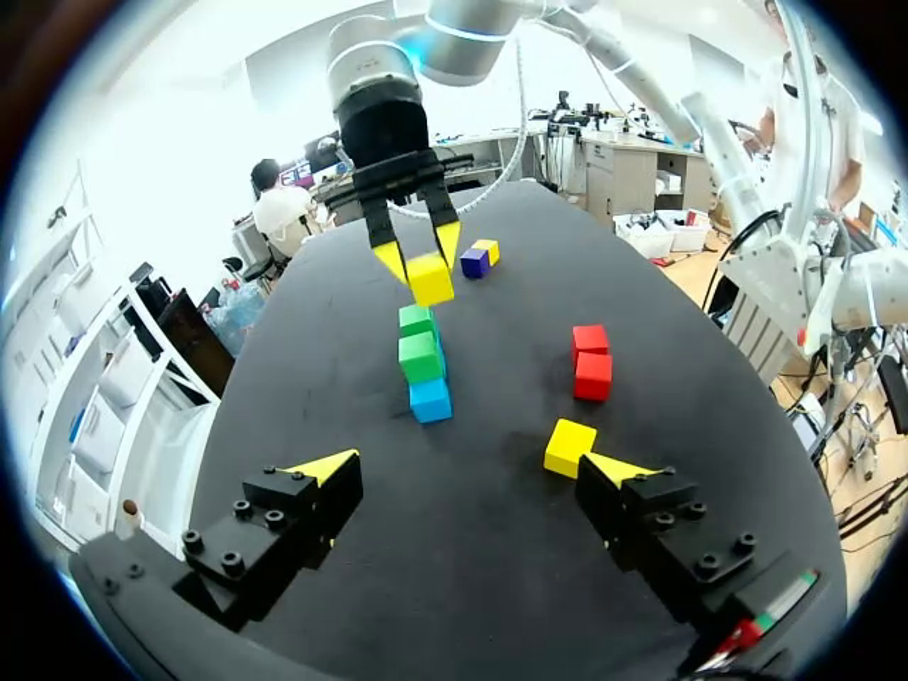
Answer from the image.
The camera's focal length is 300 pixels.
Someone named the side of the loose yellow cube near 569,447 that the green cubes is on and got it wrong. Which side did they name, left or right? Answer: right
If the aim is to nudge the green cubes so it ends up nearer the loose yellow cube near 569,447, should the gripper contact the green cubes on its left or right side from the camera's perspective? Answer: left
